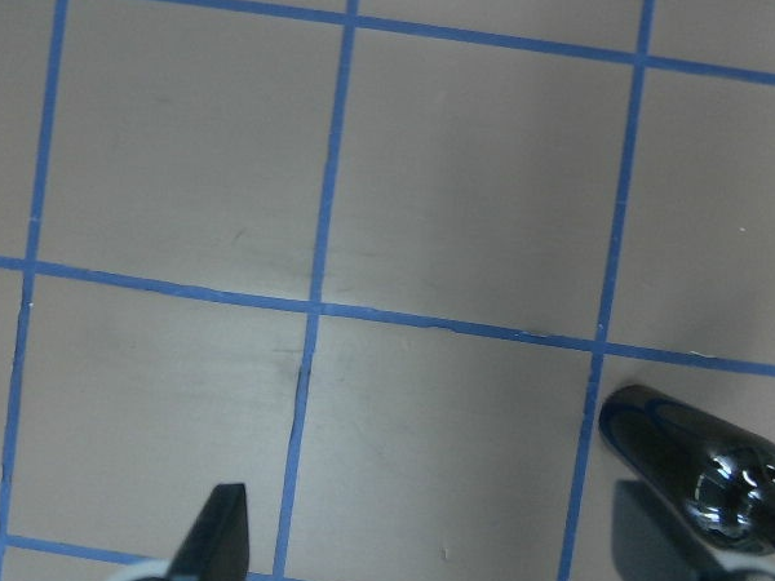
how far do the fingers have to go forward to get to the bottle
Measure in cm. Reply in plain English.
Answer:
Still 17.6 cm.
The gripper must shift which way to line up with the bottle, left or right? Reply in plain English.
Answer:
Right for the bottle.
